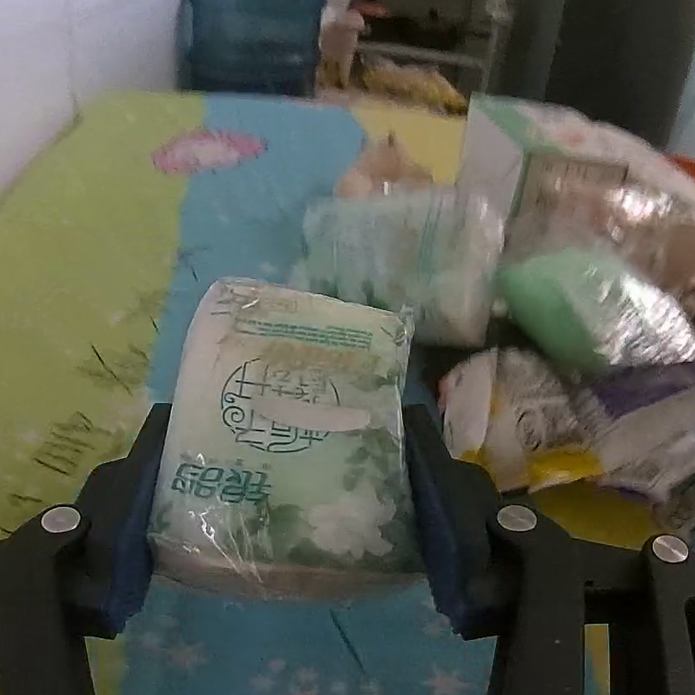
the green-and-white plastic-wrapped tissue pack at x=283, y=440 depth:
9.7 cm
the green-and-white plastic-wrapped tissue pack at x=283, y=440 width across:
4.7 cm
